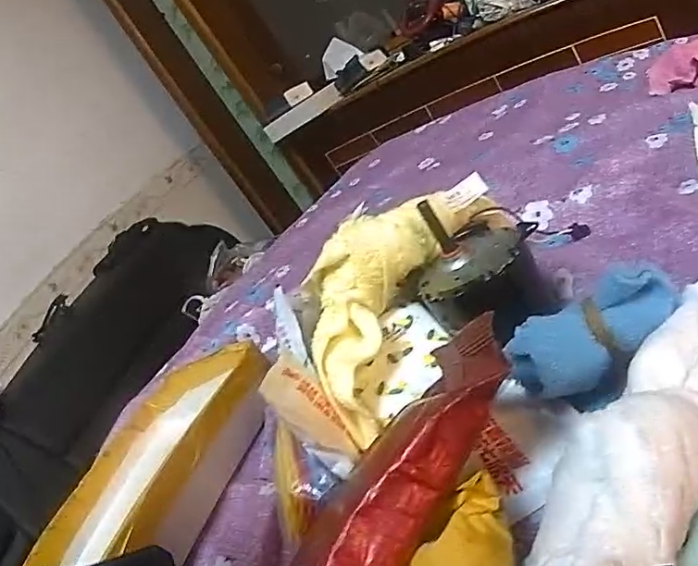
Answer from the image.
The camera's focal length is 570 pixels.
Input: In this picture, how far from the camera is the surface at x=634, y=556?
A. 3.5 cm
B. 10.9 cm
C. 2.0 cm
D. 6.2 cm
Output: B.
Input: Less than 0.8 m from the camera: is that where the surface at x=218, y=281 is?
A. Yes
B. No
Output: B.
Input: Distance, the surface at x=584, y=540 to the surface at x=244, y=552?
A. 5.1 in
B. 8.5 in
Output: B.
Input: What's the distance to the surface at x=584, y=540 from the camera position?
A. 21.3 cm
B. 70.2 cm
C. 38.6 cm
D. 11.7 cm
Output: D.
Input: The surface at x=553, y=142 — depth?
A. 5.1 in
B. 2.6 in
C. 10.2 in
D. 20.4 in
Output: D.
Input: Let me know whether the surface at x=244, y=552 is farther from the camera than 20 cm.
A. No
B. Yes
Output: B.
